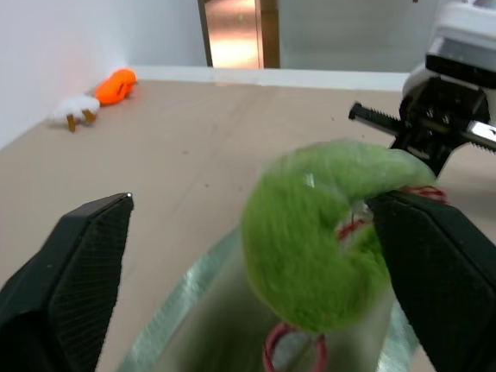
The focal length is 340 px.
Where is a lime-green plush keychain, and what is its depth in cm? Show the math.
Position in the image: (318, 281)
Endpoints: (284, 319), (362, 142)
Size in the image = √((362 − 284)² + (319 − 142)²) = 193 px
True size ≈ 6.1 cm
Depth = focal length × true size / size in the image = 340 × 6.1 / 193 = 10.7 cm
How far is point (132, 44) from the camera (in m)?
0.849
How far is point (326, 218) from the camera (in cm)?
10.0
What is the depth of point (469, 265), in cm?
6.2
